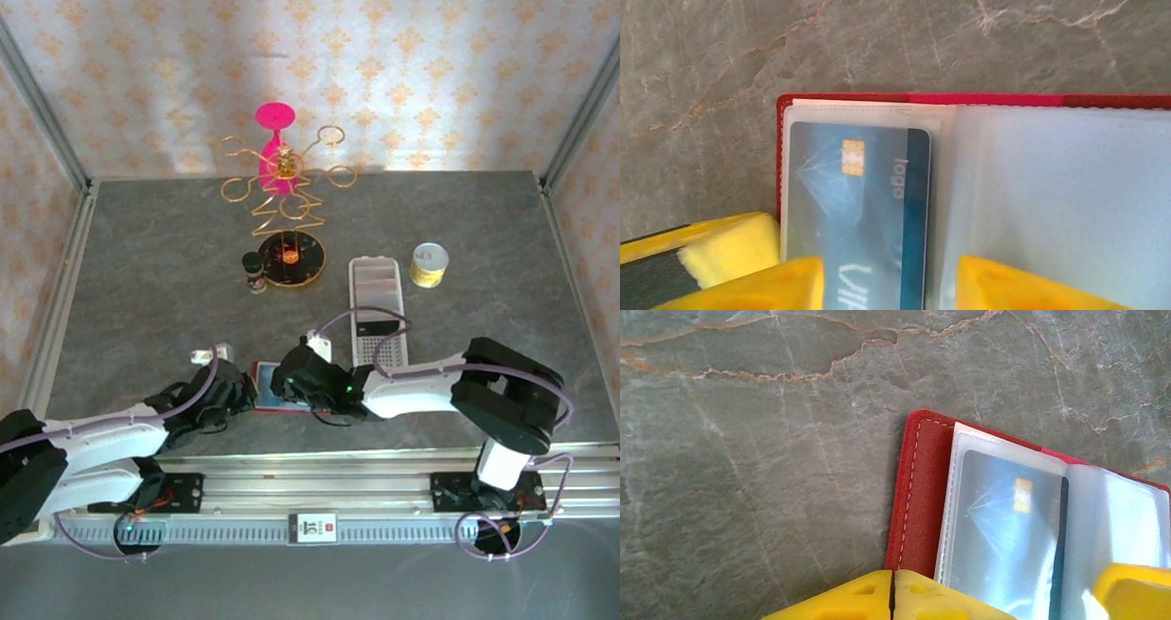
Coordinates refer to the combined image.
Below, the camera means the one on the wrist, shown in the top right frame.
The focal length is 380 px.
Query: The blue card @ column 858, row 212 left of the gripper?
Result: Yes.
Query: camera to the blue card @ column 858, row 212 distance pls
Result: 11.3 cm.
